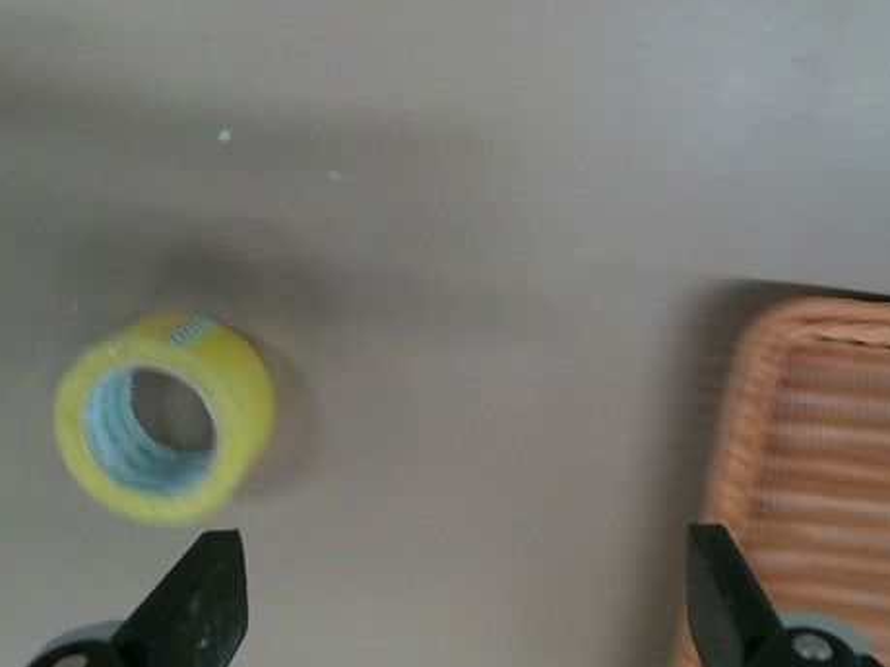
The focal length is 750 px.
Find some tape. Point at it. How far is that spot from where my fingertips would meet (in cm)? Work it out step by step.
Where the fingertips would meet: pixel (467, 539), depth ≈ 16.4 cm
Tape: pixel (144, 477), depth ≈ 40.6 cm
Forward = object depth - fingertip depth = 40.6 - 16.4 = 24.2 cm
Right of the fingertips ≈ -19.2 cm
Down from the fingertips ≈ 5.5 cm
Straight-line distance = √(forward² + right² + down²) = √(24.2² + (-19.2)² + 5.5²) = 31.4 cm
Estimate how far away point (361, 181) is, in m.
0.413
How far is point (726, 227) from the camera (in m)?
0.413
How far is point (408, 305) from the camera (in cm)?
42.7
